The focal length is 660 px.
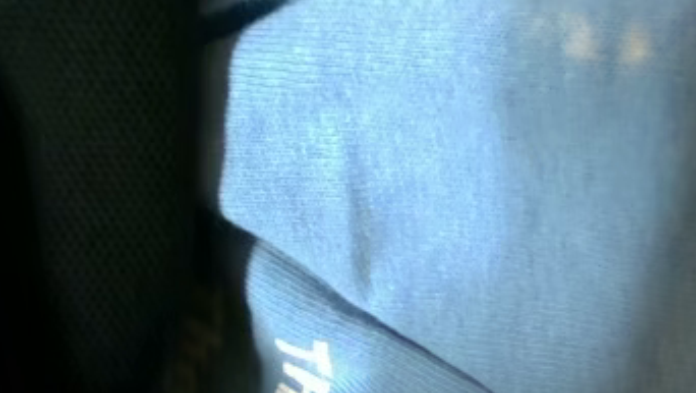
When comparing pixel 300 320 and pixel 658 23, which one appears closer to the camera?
pixel 658 23

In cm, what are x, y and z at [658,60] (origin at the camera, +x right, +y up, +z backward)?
(3.5, 1.5, -7.2)

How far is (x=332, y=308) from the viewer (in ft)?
0.308

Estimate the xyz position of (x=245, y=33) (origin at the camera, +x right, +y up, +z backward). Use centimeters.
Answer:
(-1.3, 2.2, -9.3)

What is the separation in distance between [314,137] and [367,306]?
0.024 meters

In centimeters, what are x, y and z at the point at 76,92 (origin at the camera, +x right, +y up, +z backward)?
(-3.3, 1.2, -8.6)

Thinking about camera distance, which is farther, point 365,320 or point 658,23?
point 365,320

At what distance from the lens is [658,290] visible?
77 millimetres

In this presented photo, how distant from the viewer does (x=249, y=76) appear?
9.3 cm

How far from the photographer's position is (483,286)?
0.085 meters

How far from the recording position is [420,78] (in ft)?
0.274

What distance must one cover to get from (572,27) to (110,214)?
0.062 meters

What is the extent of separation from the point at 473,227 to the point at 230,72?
39 millimetres

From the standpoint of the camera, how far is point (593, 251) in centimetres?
7.9

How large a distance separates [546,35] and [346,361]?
0.051m

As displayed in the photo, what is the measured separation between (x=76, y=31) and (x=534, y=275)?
6.3 centimetres

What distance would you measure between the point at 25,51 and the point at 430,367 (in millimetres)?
64

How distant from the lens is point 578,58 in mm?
76

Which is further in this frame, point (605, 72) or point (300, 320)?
point (300, 320)

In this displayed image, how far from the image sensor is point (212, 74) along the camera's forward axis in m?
0.095

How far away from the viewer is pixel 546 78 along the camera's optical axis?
7.8 centimetres
